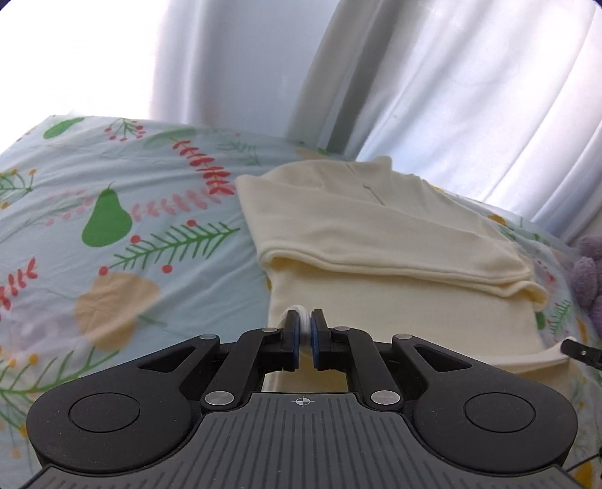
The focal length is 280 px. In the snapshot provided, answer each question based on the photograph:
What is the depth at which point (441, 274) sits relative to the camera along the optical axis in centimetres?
29.0

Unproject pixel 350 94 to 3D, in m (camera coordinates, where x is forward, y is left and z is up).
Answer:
(0.395, -0.077, 0.244)

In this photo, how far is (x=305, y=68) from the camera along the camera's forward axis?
0.346 m

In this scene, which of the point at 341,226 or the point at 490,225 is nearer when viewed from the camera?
the point at 341,226

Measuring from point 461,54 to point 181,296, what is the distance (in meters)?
0.513

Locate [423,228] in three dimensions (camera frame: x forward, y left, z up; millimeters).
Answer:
(347, -160, 27)

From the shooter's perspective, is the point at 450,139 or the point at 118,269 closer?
the point at 118,269

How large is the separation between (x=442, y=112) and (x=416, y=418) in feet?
1.665

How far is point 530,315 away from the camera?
0.985ft

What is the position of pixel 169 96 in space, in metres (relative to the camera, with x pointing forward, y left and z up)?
(0.375, 0.218, 0.250)

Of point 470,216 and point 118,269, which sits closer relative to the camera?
point 118,269

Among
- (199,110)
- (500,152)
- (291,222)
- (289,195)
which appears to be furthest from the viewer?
(500,152)

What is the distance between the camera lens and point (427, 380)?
0.064 m

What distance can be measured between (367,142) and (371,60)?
152mm

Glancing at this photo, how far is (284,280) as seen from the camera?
9.48 inches

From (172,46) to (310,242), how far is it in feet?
1.199

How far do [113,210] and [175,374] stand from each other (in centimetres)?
25.9

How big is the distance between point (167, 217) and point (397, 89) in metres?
0.390

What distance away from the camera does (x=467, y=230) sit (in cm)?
40.5

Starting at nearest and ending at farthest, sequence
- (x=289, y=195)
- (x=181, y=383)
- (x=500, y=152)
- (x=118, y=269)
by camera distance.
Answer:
1. (x=181, y=383)
2. (x=118, y=269)
3. (x=289, y=195)
4. (x=500, y=152)

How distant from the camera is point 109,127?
1.080ft

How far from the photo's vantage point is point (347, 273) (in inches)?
10.68

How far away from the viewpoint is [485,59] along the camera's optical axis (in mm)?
317
